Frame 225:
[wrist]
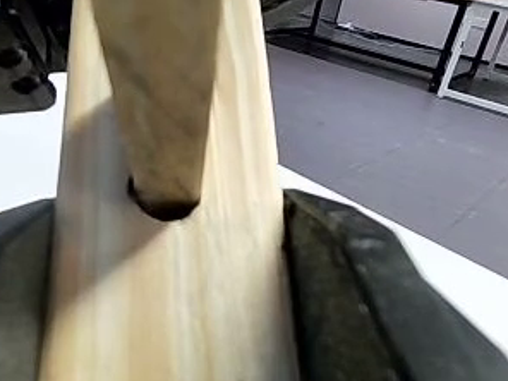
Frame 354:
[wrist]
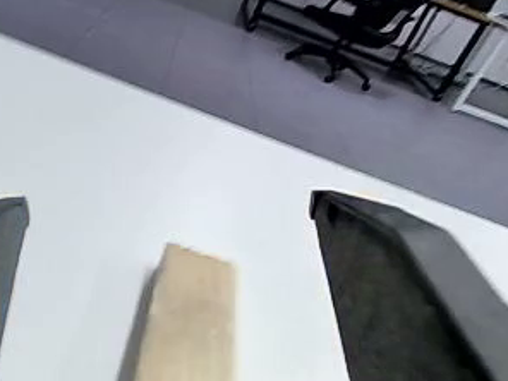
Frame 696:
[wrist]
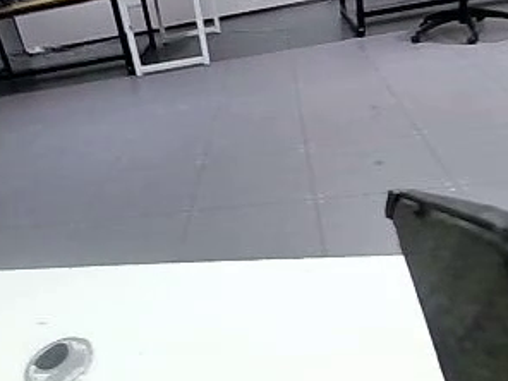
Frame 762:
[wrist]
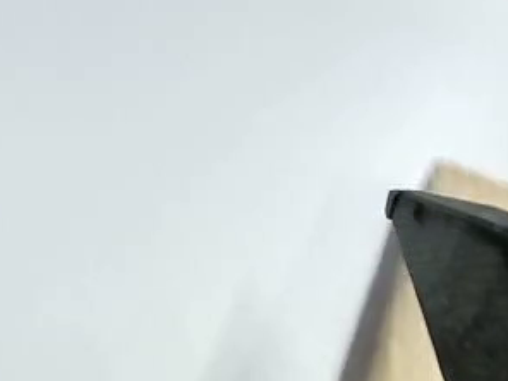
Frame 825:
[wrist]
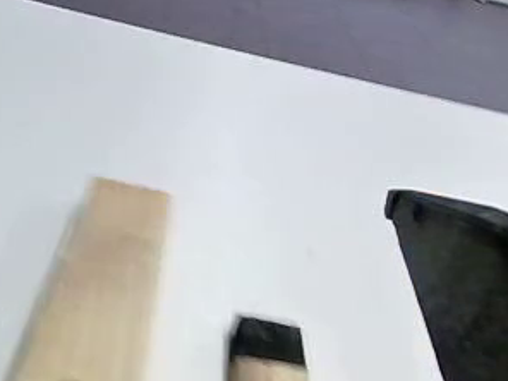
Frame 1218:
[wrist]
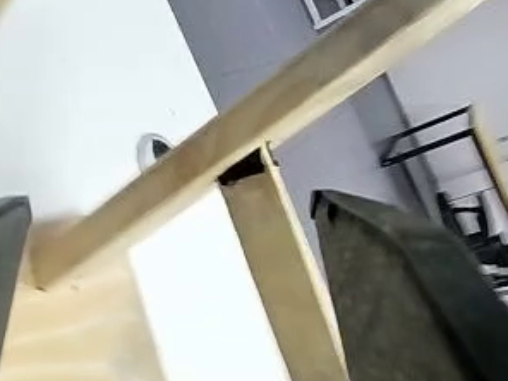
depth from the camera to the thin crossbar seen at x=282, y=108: 16.4 centimeters
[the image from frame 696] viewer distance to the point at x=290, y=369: 35.0 centimeters
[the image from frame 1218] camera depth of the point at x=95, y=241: 21.3 centimeters
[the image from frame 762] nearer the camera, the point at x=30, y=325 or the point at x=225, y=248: The point at x=30, y=325
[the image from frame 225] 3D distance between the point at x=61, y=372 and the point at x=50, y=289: 1.3 centimeters
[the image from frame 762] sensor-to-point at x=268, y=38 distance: 25.2 centimeters
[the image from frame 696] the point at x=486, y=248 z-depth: 7.5 centimeters
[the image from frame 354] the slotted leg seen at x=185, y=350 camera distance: 18.2 centimeters
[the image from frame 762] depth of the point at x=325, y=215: 19.0 centimeters
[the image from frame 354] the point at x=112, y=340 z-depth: 20.5 centimeters
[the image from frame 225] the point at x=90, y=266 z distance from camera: 8.4 centimeters
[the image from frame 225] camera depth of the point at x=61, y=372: 7.8 centimeters
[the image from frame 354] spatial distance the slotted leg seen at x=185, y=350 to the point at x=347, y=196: 10.7 centimeters
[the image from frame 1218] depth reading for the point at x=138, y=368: 28.5 centimeters
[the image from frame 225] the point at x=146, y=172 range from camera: 7.6 centimeters
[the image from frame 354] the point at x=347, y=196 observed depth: 9.8 centimeters
